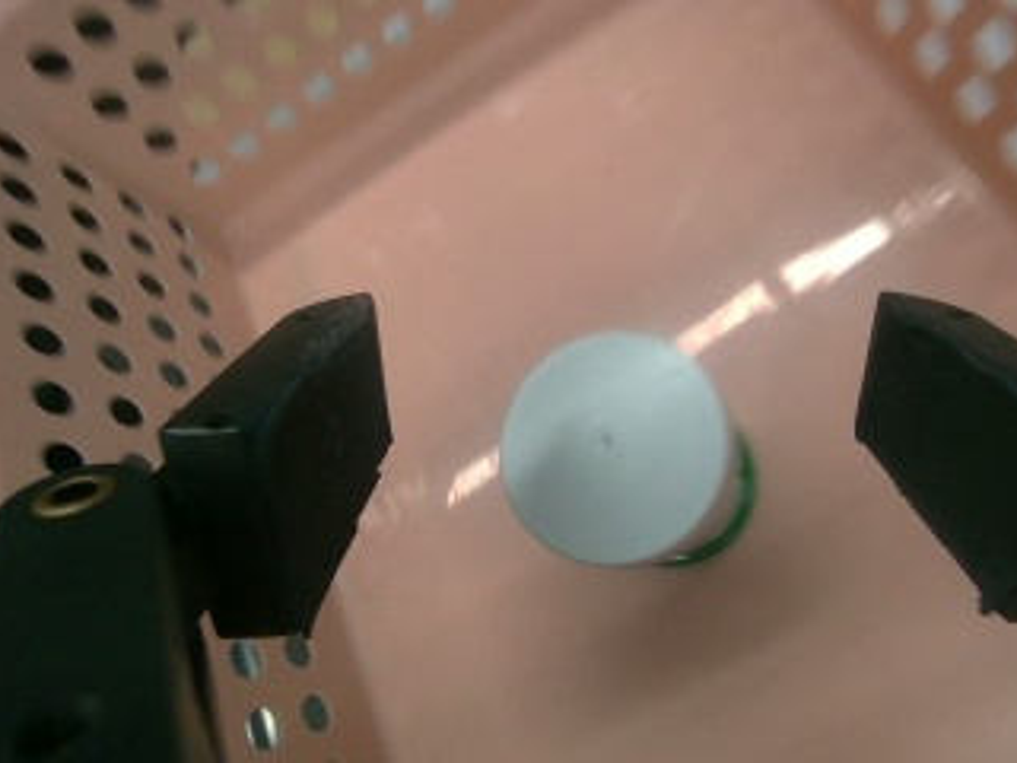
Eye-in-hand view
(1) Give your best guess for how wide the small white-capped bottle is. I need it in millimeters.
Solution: 41 mm.
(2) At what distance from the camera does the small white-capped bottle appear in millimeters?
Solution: 114 mm.
